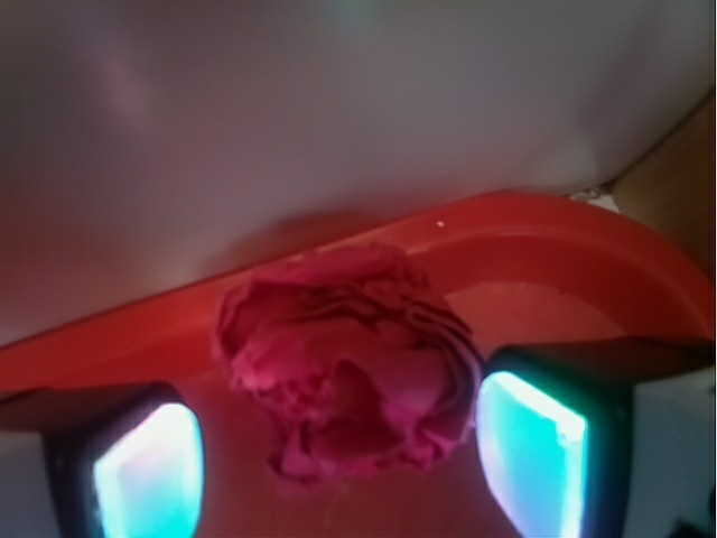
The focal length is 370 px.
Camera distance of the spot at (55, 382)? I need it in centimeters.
The spot at (55, 382) sits about 8.1 centimeters away.
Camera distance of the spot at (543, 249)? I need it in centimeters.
The spot at (543, 249) sits about 8.5 centimeters away.
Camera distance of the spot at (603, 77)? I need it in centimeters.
The spot at (603, 77) sits about 6.0 centimeters away.
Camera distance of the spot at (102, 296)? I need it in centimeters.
The spot at (102, 296) sits about 7.9 centimeters away.
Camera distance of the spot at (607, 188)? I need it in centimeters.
The spot at (607, 188) sits about 10.2 centimeters away.
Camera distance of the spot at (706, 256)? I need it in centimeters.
The spot at (706, 256) sits about 7.9 centimeters away.
